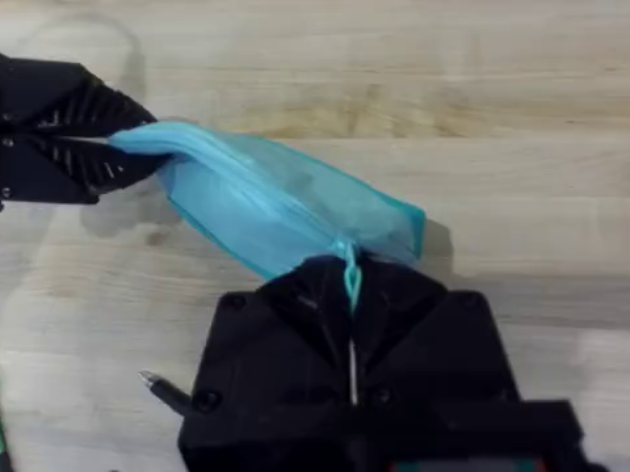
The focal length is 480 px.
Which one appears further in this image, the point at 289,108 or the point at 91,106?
the point at 289,108

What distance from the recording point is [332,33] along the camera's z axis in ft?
1.299

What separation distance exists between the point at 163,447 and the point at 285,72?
310 mm

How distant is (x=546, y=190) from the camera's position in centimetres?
33.3

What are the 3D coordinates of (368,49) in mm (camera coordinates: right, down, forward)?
(43, -152, 386)

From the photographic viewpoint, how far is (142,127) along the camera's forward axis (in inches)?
12.01

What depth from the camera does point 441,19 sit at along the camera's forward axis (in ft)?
1.229

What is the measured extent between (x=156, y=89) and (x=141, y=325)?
0.202 meters

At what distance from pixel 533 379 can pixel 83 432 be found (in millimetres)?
340

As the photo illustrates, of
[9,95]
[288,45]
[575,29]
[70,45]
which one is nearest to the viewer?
[9,95]

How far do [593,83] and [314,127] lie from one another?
0.212 metres

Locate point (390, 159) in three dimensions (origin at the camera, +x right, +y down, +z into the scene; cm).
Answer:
(5.8, -5.9, 36.6)

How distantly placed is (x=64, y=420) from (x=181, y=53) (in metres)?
0.318

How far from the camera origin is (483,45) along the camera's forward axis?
36.3 centimetres

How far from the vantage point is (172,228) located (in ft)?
1.314

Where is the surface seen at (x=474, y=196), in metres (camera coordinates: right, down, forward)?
(0.117, -0.029, 0.345)

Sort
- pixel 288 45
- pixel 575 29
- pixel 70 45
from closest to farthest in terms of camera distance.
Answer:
pixel 575 29 → pixel 288 45 → pixel 70 45

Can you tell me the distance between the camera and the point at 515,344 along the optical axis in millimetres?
322

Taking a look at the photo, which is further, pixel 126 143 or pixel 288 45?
pixel 288 45

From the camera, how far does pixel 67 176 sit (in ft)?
1.014

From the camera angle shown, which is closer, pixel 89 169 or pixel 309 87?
pixel 89 169

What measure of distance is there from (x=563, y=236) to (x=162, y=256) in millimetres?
307

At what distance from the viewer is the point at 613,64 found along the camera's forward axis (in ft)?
1.103
